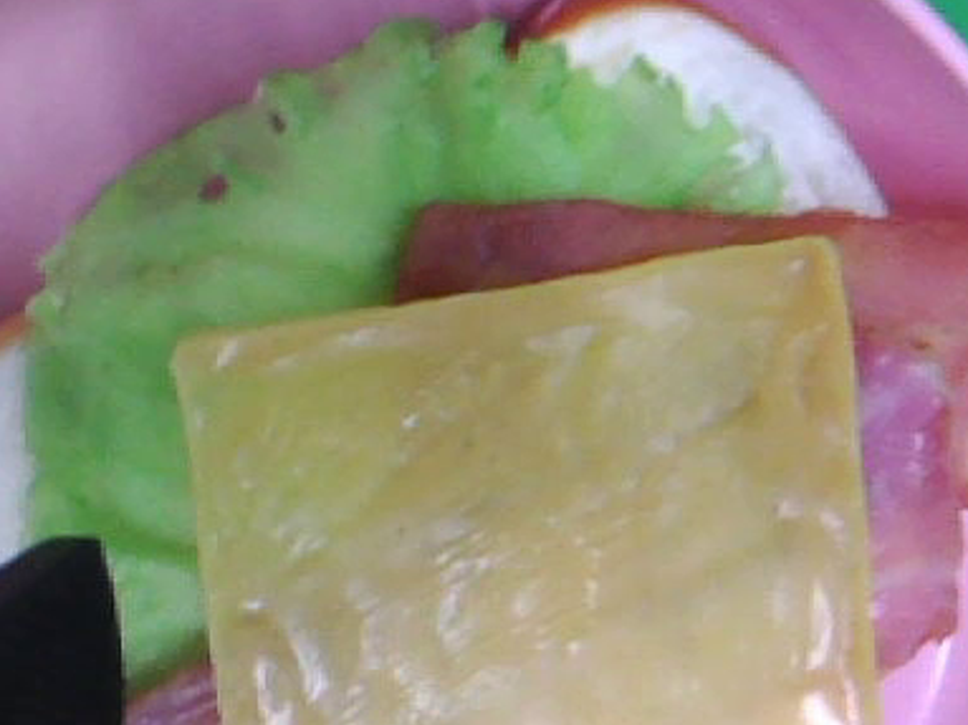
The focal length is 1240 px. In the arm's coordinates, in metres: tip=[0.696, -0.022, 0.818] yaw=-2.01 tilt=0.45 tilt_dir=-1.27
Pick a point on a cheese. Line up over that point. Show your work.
Cheese: at (532, 536)
Spot straight below the gripper: (476, 512)
Offset right in the picture ≈ 0.007 m
Offset up in the picture ≈ -0.003 m
Picture right, in the arm's axes = (cos(yaw), sin(yaw)) = (cos(-2.01), sin(-2.01)) = (-0.425, -0.905)
Picture up, in the arm's axes = (-sin(yaw), cos(yaw)) = (0.905, -0.425)
Move = offset right · picture right + offset up · picture up = 0.007 · (-0.425, -0.905) + (-0.003) · (0.905, -0.425) = (-0.006, -0.005) m
Target = tip + move = (0.696, -0.022) + (-0.006, -0.005) = (0.690, -0.027) m
Length of the move = √((-0.006)² + (-0.005)²) = 0.008 m
Lined up before moving (within 0.02 m)? 0.008 < 0.02, so yes
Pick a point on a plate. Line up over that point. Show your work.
Plate: at (122, 3)
Spot straight below the gripper: (476, 512)
Offset right in the picture ≈ -0.042 m
Offset up in the picture ≈ 0.064 m
Picture right, in the arm's axes = (cos(yaw), sin(yaw)) = (cos(-2.01), sin(-2.01)) = (-0.425, -0.905)
Picture up, in the arm's axes = (-sin(yaw), cos(yaw)) = (0.905, -0.425)
Move = offset right · picture right + offset up · picture up = -0.042 · (-0.425, -0.905) + 0.064 · (0.905, -0.425) = (0.076, 0.011) m
Target = tip + move = (0.696, -0.022) + (0.076, 0.011) = (0.772, -0.011) m
Length of the move = √(0.076² + 0.011²) = 0.077 m
Lined up before moving (within 0.02 m)? 0.077 ≥ 0.02, so no
